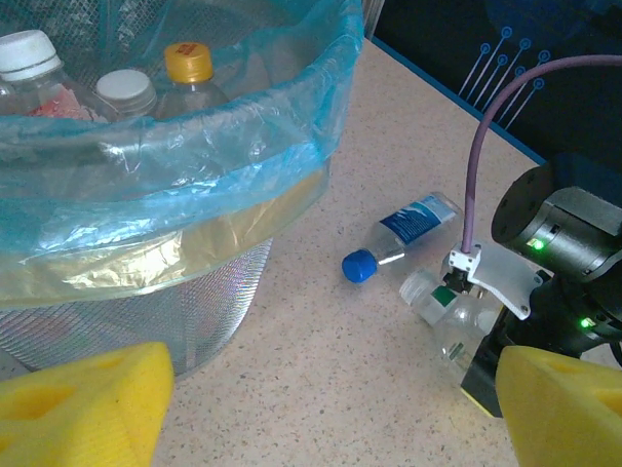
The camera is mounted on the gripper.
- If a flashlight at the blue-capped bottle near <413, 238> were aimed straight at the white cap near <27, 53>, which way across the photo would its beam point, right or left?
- left
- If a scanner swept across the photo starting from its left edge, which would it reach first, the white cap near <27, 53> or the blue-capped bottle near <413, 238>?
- the white cap
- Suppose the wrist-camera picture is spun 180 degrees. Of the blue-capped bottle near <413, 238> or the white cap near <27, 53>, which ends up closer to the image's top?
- the blue-capped bottle
